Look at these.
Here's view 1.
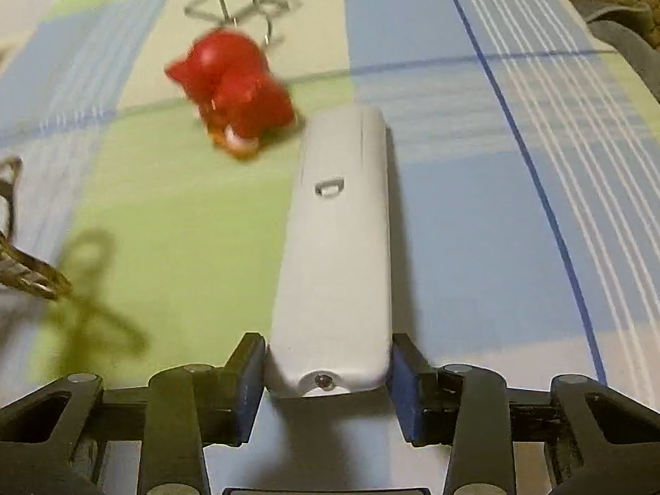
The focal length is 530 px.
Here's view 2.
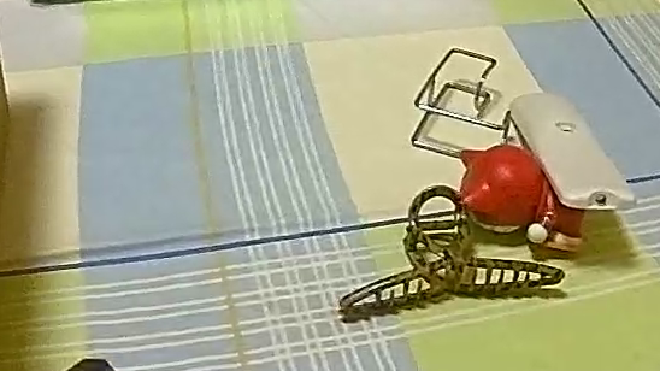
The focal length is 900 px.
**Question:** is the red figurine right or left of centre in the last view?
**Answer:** Right

